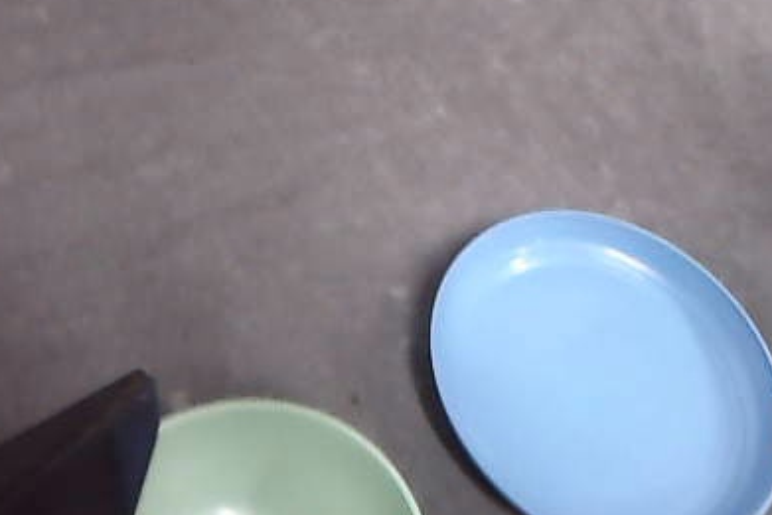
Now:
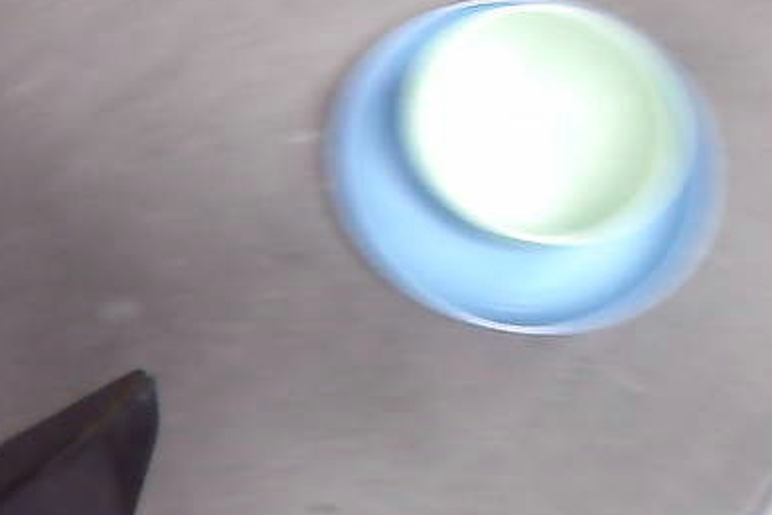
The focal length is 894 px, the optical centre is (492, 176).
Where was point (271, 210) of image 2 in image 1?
[350, 352]
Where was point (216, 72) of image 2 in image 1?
[330, 213]
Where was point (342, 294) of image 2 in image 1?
[400, 456]
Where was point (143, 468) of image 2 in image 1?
on the gripper
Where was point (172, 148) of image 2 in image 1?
[273, 269]
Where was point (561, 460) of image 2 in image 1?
out of view
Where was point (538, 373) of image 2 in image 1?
out of view
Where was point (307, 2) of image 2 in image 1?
[426, 178]
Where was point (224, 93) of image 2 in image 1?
[333, 234]
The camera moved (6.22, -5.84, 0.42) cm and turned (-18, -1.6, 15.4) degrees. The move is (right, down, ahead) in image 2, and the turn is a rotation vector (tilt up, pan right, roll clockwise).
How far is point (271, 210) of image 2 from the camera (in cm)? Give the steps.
Match in image 1: (350, 352)
Lens distortion: small
Without the rotation = (350, 352) rotated by (18, 1.6, -15.4) degrees = (391, 99)
Disparity in x = 391 − 271 = 120 px
Pixels from centre = 391 − 492 = -101 px
Depth = (focal length × move right − pixels from centre × move ahead) / disparity = (894 × 6.22 − (-101) × 0.42) / 120 = (5560.68 − (-42.42)) / 120 = 5603.1 / 120 = 46.7 cm
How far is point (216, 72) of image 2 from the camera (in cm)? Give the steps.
Match in image 1: (330, 213)
Lens distortion: small
Without the rotation = (330, 213) rotated by (18, 1.6, -15.4) degrees = (329, -30)
Disparity in x = 329 − 216 = 113 px
Pixels from centre = 329 − 492 = -163 px
Depth = (focal length × move right − pixels from centre × move ahead) / disparity = (894 × 6.22 − (-163) × 0.42) / 113 = (5560.68 − (-68.46)) / 113 = 5629.14 / 113 = 49.8 cm
